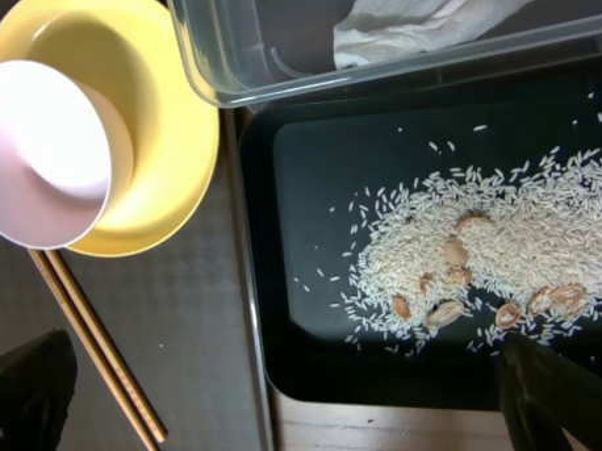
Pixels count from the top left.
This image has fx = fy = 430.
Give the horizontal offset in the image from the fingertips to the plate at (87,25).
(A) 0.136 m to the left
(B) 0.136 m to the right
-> A
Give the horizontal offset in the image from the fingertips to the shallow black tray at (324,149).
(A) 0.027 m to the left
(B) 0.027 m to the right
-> B
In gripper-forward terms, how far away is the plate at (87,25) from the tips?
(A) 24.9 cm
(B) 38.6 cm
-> A
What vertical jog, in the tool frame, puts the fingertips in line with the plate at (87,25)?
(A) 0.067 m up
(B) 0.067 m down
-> A
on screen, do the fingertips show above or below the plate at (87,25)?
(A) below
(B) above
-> A
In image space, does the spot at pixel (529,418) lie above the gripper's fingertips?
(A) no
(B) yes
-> A
